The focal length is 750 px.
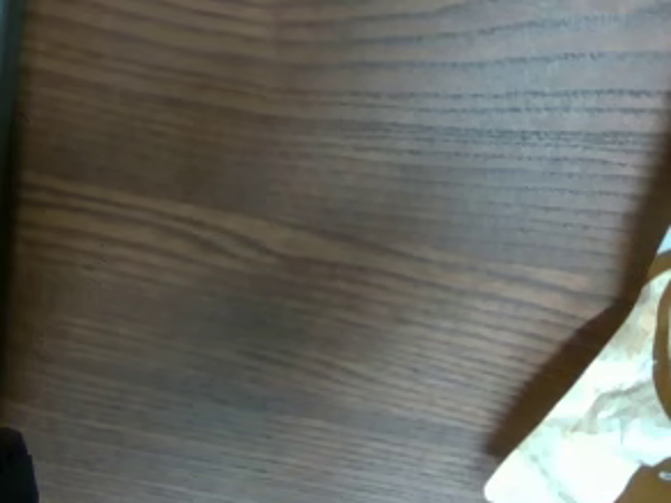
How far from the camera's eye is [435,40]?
288 millimetres

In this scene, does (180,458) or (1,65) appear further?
(180,458)

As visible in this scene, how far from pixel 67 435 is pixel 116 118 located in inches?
5.28

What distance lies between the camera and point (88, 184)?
0.308 meters

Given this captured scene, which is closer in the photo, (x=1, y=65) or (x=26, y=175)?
(x=1, y=65)

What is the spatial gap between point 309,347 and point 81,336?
93 millimetres

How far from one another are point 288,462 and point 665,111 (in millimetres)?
214

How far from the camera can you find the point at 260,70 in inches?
11.60

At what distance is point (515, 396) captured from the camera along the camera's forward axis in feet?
1.028

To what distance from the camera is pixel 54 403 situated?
32.7cm

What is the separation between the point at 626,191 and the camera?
29.4cm

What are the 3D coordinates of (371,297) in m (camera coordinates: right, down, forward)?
(0.015, 0.019, 0.309)

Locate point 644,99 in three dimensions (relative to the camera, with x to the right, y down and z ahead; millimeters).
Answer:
(125, -61, 287)

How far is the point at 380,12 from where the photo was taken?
0.288 meters

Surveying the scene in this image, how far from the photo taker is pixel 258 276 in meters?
0.311

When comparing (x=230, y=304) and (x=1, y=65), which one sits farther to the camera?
(x=230, y=304)

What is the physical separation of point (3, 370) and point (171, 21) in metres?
0.159

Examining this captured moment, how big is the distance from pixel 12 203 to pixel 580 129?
229mm

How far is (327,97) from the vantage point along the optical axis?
0.295 m

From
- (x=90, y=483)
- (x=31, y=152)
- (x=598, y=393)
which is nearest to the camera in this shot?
(x=598, y=393)

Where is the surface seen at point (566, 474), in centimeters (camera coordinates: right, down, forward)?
(9.2, 8.8, 29.2)

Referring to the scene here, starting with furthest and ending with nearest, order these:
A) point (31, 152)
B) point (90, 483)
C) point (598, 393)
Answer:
point (90, 483)
point (31, 152)
point (598, 393)

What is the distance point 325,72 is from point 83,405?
0.170 m
